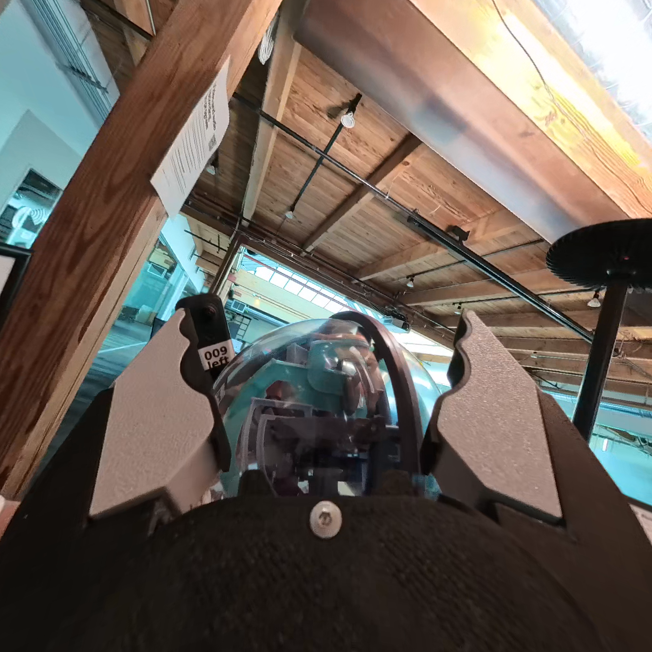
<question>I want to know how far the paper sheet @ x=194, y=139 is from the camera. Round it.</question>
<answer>I'd estimate 81 cm.</answer>
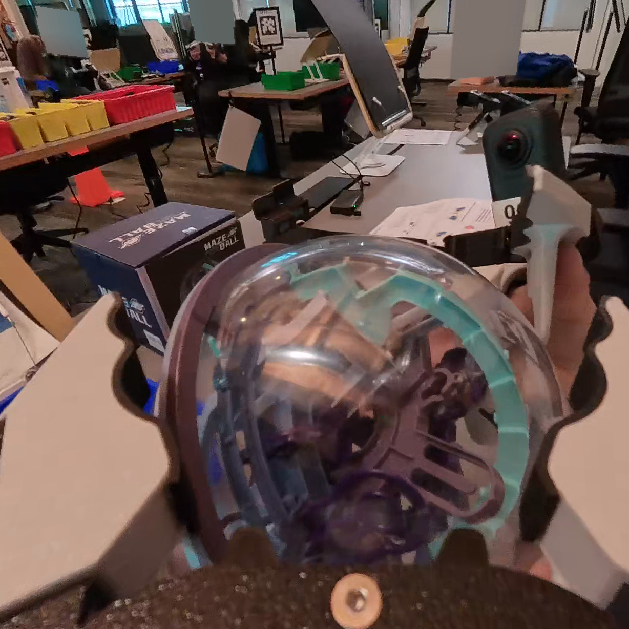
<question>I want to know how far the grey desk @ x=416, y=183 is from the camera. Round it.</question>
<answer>I'd estimate 120 cm.</answer>
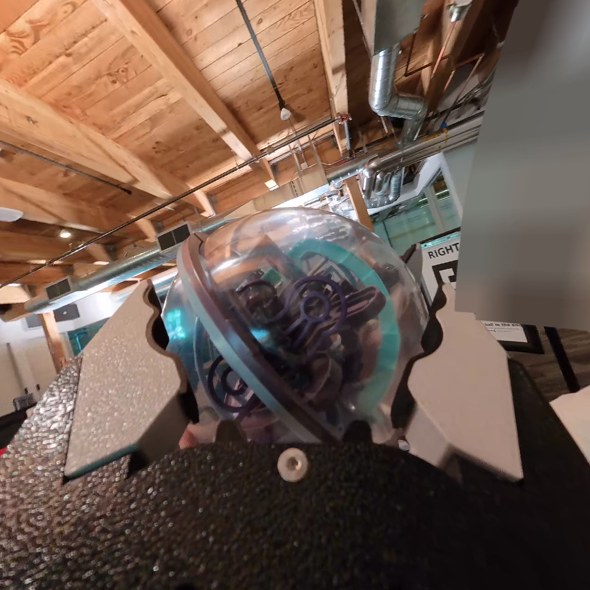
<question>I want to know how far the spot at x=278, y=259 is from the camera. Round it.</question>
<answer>I'd estimate 15 cm.</answer>
